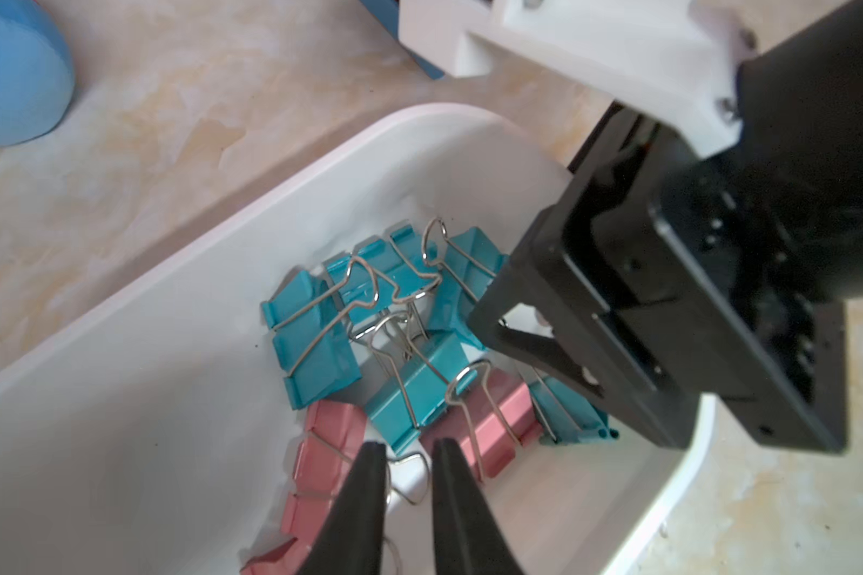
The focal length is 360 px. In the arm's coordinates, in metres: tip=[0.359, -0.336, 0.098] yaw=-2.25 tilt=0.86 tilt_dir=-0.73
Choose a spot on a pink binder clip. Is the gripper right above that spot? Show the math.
Pink binder clip: at (494, 410)
Spot straight below the gripper: (396, 445)
Offset right in the image ~ 0.041 m
Offset up in the image ~ 0.013 m
Image right, in the arm's axes = (cos(yaw), sin(yaw)) = (cos(-2.25), sin(-2.25)) = (-0.628, -0.778)
Image up, in the arm's axes = (-sin(yaw), cos(yaw)) = (0.778, -0.628)
Move = offset right * image right + offset up * image up = 0.041 * (-0.628, -0.778) + 0.013 * (0.778, -0.628) = (-0.016, -0.040) m
Target = tip + move = (0.359, -0.336) + (-0.016, -0.040) = (0.343, -0.376) m
Distance to move = sqrt((-0.016)**2 + (-0.040)**2) = 0.043 m
Lined up (within 0.02 m)? 0.043 >= 0.02, so no
